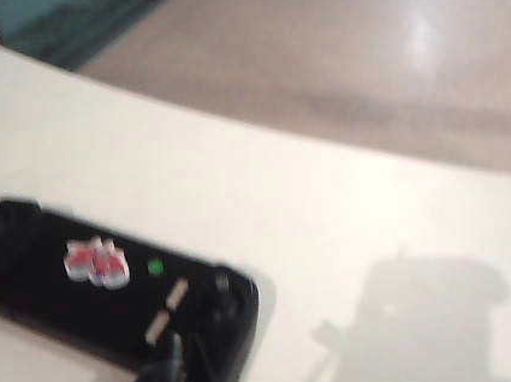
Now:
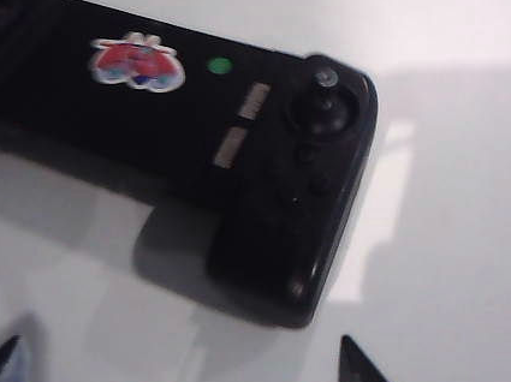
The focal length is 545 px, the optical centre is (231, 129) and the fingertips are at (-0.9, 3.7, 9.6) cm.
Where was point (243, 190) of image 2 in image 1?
[164, 360]
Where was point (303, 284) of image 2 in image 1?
out of view
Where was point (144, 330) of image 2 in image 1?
out of view
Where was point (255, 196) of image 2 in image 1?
[171, 364]
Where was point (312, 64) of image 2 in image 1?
[216, 272]
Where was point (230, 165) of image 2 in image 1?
[155, 342]
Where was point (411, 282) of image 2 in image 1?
out of view
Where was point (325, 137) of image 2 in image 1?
[221, 324]
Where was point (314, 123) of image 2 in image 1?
[215, 313]
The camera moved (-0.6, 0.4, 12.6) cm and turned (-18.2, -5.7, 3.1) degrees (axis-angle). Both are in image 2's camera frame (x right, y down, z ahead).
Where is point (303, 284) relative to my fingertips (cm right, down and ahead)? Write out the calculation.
In image 1: out of view, so can't triangulate
Depth by eye ≈ 18.0 cm
Right of the camera = (x − centre x) × depth ÷ focal length = (303 − 231) × 18.0 ÷ 545 = 2.4 cm
Down from the camera = (y − centre y) × depth ÷ focal length = (284 − 129) × 18.0 ÷ 545 = 5.1 cm
Offset = (right, down, depth) − fingertips = (2.4, 5.1, 18.0) − (-0.9, 3.7, 9.6) = (3.3, 1.4, 8.4) cm
If I closed now, would that point be between the fingertips? no
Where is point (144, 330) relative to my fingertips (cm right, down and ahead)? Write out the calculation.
In image 1: out of view, so can't triangulate
Depth by eye ≈ 20.8 cm
Right of the camera = (x − centre x) × depth ÷ focal length = (144 − 231) × 20.8 ÷ 545 = -3.3 cm
Down from the camera = (y − centre y) × depth ÷ focal length = (330 − 129) × 20.8 ÷ 545 = 7.7 cm
Offset = (right, down, depth) − fingertips = (-3.3, 7.7, 20.8) − (-0.9, 3.7, 9.6) = (-2.4, 4.0, 11.2) cm
If I closed now, would that point be between the fingertips? no
